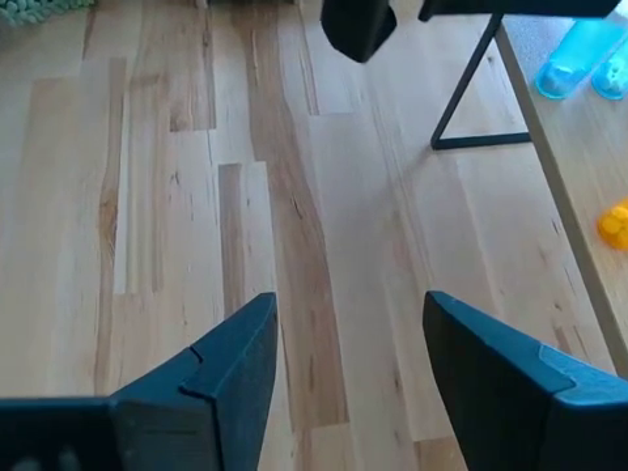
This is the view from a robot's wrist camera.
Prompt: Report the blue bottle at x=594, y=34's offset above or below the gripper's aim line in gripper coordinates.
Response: It's 7.7 centimeters up.

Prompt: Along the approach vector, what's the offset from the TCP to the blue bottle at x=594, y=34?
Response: The blue bottle at x=594, y=34 is 14.9 centimeters ahead.

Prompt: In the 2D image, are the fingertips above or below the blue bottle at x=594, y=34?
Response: The fingertips appear below the blue bottle at x=594, y=34 in the 2D image.

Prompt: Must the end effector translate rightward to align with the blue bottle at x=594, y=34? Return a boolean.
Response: true

